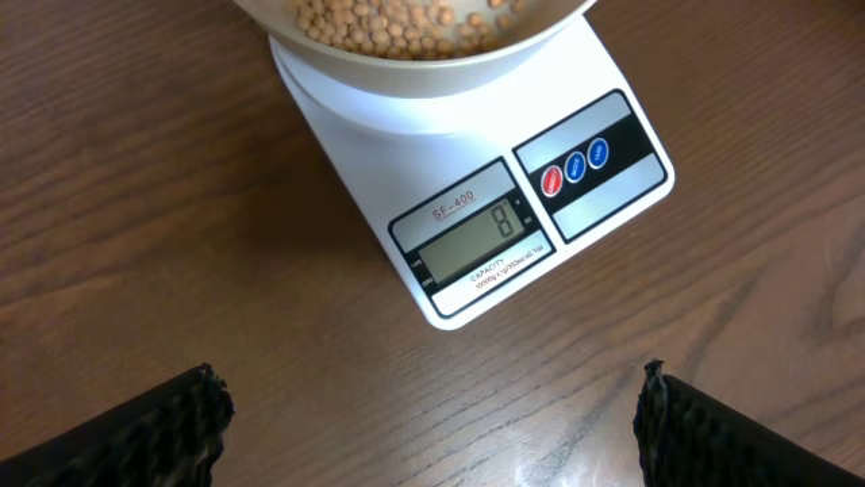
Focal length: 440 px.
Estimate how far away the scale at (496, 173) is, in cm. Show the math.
Real size ≈ 14.9 cm
Edges: (351, 192), (600, 42)
Size in the image = √((600 − 351)² + (192 − 42)²) = 291 px
Distance = focal length × real size ÷ size in the image = 440 × 14.9 ÷ 291 = 22.5 cm
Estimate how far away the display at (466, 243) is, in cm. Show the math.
Real size ≈ 5.1 cm
Edges: (427, 267), (515, 215)
Size in the image = √((515 − 427)² + (267 − 215)²) = 102 px
Distance = focal length × real size ÷ size in the image = 440 × 5.1 ÷ 102 = 22.0 cm
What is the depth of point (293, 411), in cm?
22.0
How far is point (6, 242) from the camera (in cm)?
22.2
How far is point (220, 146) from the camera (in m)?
0.233
